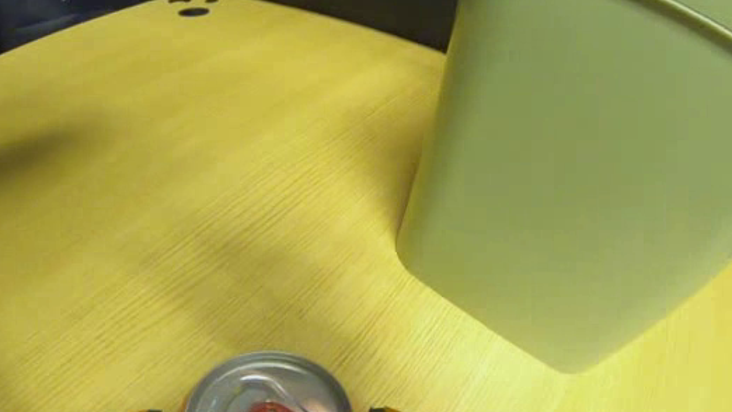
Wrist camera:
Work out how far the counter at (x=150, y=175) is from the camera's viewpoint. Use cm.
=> About 33.0 cm
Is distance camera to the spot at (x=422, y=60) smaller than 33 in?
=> Yes
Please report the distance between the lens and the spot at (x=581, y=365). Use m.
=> About 0.254 m
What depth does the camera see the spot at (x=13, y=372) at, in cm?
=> About 18.1 cm
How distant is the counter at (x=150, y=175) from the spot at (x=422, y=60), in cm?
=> About 41.5 cm
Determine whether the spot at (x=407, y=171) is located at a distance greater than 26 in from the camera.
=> No
